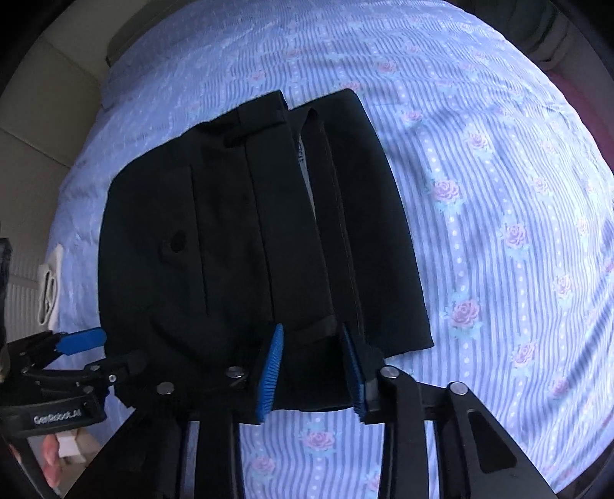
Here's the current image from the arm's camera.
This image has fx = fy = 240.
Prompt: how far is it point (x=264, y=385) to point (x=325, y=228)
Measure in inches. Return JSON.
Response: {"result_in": 3.6}

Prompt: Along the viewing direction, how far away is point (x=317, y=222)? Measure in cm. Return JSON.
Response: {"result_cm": 13.6}

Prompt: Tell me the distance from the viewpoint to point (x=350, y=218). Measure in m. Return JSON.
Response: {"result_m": 0.139}

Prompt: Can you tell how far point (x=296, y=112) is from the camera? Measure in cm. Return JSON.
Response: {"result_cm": 15.1}

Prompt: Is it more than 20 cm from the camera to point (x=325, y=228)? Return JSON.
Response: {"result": false}

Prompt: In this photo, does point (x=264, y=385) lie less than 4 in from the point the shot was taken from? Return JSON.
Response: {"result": true}

